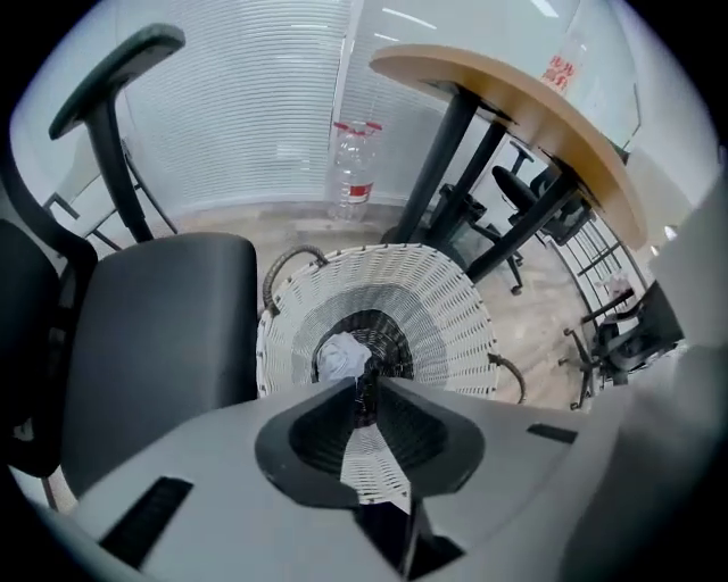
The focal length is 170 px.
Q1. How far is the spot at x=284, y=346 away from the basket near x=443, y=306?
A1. It comes to 34.6 centimeters.

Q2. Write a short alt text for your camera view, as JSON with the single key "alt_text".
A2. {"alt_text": "Wide-angle view from a gripper above a woven basket in an office, with chairs and a table nearby."}

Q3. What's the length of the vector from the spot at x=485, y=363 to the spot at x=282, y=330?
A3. ~35.6 centimeters

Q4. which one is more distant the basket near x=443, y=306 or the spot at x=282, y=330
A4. The basket near x=443, y=306 is more distant.

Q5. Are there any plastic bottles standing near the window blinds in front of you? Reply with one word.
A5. Yes

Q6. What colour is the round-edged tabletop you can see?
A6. The tabletop is a light wood brown.

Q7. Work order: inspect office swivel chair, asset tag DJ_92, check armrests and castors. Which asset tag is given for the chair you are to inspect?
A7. Asset tag DJ_92

